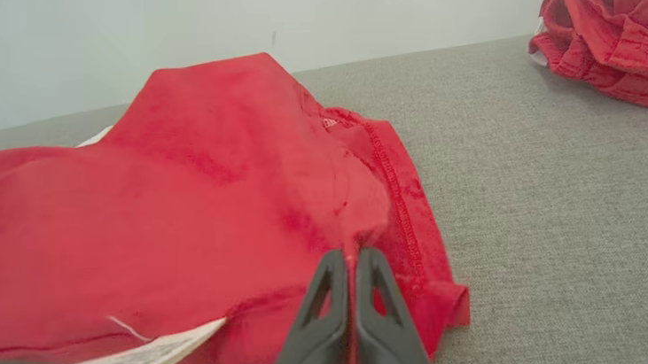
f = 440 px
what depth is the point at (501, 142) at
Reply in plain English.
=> It's about 25.5 cm away.
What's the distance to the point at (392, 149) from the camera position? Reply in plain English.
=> Its depth is about 24.9 cm.
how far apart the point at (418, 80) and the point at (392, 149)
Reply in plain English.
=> Around 13.4 cm, point to point.
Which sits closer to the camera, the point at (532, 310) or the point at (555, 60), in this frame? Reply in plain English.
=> The closer one is the point at (532, 310).
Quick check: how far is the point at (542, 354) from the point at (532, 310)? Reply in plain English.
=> Roughly 2.0 cm in a straight line.
